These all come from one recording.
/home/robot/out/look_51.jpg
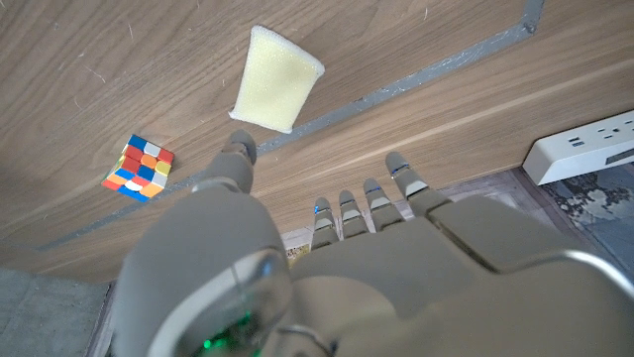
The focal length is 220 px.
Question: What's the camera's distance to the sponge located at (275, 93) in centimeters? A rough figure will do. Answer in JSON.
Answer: {"value_cm": 25}

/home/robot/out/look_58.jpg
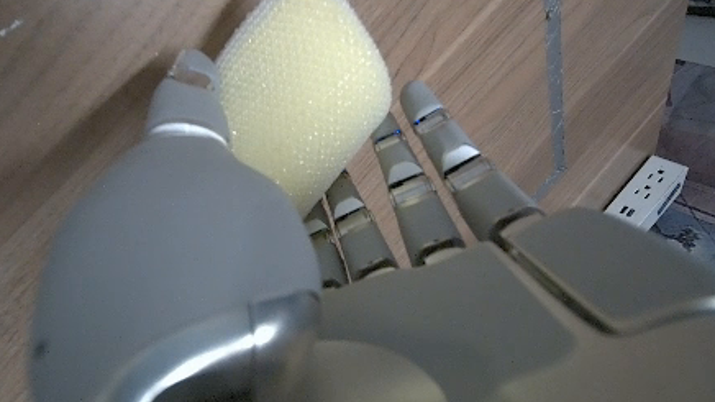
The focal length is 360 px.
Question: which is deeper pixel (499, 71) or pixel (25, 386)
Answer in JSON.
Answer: {"value": "pixel (499, 71)"}

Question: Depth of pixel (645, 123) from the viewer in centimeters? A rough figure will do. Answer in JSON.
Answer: {"value_cm": 55}

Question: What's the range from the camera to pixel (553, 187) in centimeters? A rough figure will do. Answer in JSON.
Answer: {"value_cm": 45}

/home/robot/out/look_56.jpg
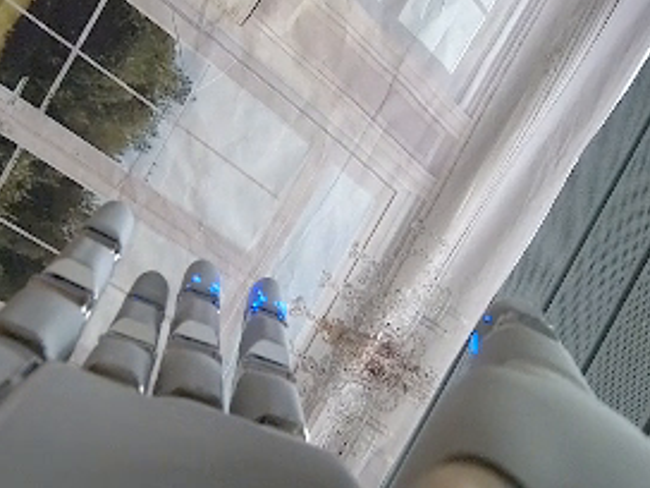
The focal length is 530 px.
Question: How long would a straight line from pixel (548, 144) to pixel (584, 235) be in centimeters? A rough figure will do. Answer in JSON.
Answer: {"value_cm": 95}

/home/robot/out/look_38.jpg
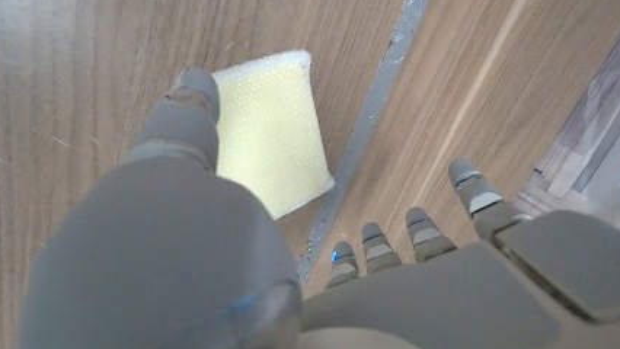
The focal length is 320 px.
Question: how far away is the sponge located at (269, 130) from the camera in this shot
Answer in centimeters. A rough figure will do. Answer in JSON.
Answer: {"value_cm": 20}

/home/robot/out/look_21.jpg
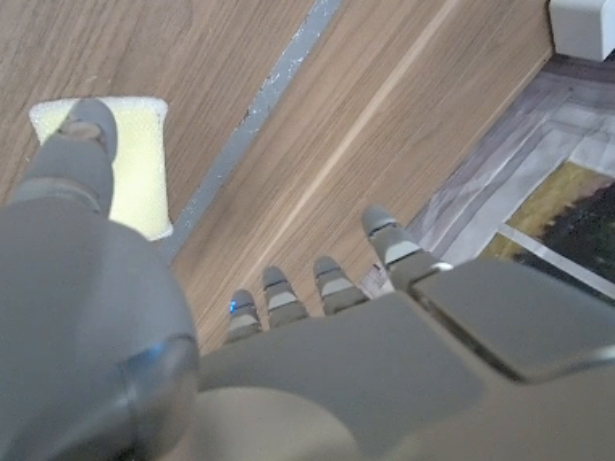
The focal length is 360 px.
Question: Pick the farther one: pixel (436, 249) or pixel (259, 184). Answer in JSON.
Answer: {"value": "pixel (436, 249)"}

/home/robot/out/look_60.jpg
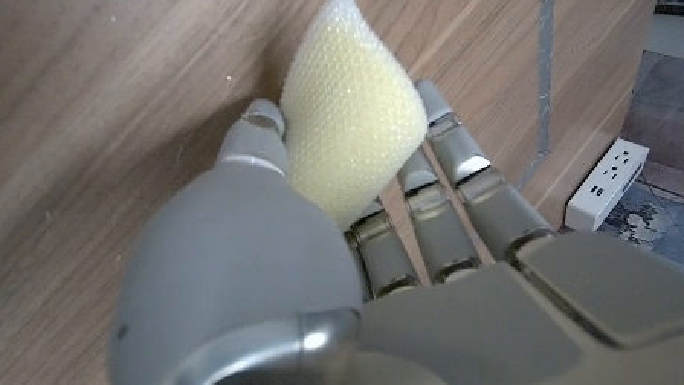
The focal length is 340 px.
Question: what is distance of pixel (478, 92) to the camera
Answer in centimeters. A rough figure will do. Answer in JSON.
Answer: {"value_cm": 22}

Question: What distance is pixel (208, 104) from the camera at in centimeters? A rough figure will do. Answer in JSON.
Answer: {"value_cm": 13}

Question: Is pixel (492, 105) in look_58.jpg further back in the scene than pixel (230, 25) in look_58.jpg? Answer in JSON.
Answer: {"value": true}

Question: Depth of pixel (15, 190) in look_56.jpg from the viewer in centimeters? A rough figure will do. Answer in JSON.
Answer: {"value_cm": 55}

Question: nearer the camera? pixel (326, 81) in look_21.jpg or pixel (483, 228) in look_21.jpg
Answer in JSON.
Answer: {"value": "pixel (326, 81) in look_21.jpg"}

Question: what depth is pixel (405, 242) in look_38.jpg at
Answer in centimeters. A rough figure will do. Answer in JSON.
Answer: {"value_cm": 34}

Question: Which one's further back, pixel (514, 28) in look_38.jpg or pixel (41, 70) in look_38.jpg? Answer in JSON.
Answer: {"value": "pixel (514, 28) in look_38.jpg"}

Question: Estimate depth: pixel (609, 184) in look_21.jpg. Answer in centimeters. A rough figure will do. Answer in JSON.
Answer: {"value_cm": 39}

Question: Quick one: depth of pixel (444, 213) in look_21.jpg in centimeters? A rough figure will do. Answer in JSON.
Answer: {"value_cm": 46}

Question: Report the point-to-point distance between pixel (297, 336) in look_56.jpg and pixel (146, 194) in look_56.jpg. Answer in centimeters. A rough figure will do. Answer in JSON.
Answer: {"value_cm": 27}

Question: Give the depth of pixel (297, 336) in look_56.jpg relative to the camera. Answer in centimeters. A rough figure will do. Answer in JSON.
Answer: {"value_cm": 73}

